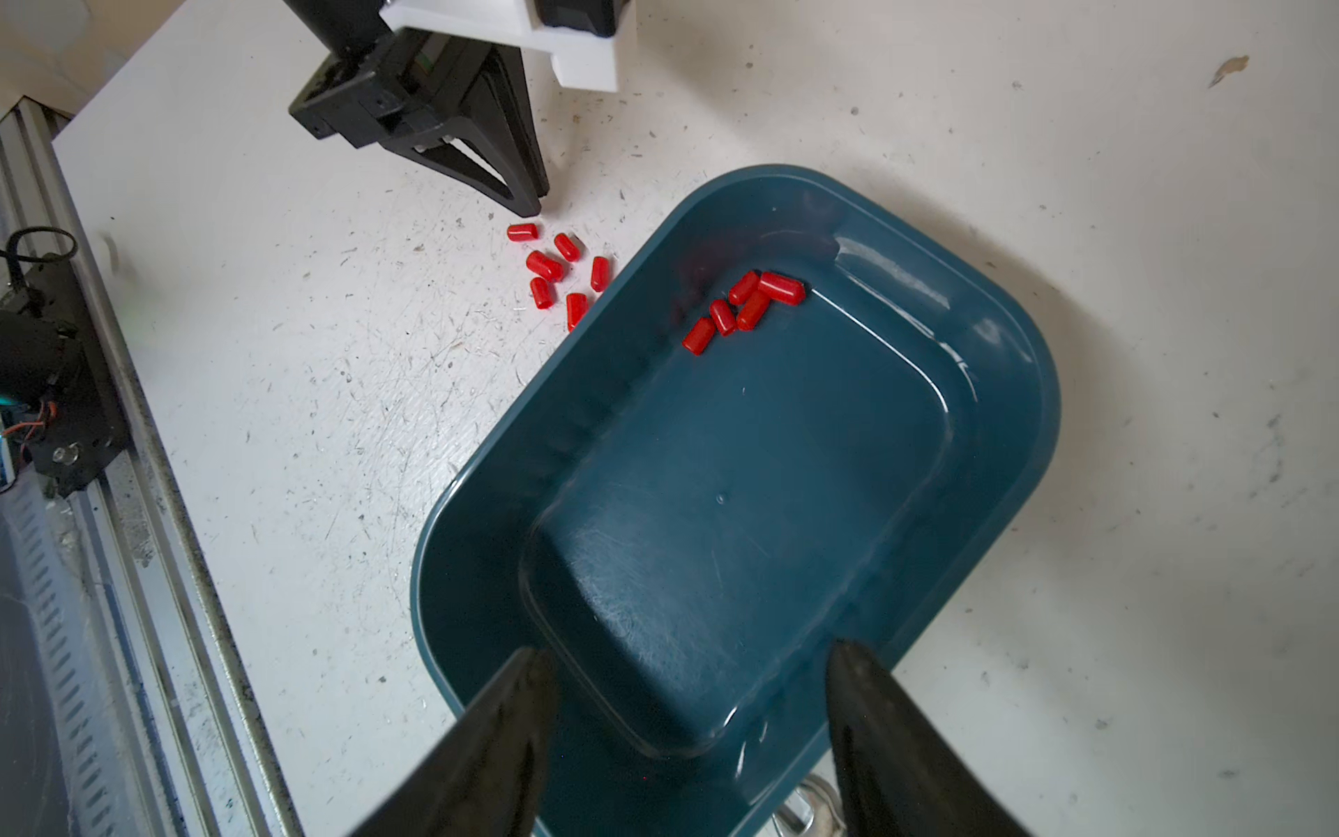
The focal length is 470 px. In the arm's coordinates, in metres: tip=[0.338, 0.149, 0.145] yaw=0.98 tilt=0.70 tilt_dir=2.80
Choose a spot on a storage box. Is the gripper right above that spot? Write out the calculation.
Storage box: at (1015, 376)
Where the gripper would land: (733, 587)
Gap right in the picture ≈ 0.111 m
Gap up in the picture ≈ 0.080 m
Picture right, in the arm's axes = (cos(yaw), sin(yaw)) = (cos(0.98), sin(0.98)) = (0.557, 0.830)
Picture up, in the arm's axes = (-sin(yaw), cos(yaw)) = (-0.830, 0.557)
Move = gap right × picture right + gap up × picture up = 0.111 × (0.557, 0.830) + 0.080 × (-0.830, 0.557) = (-0.005, 0.137) m
New position = tip + move = (0.338, 0.149) + (-0.005, 0.137) = (0.333, 0.286) m
Distance to move = √((-0.005)² + 0.137²) = 0.137 m
Lined up (within 0.02 m)? 0.137 ≥ 0.02, so no
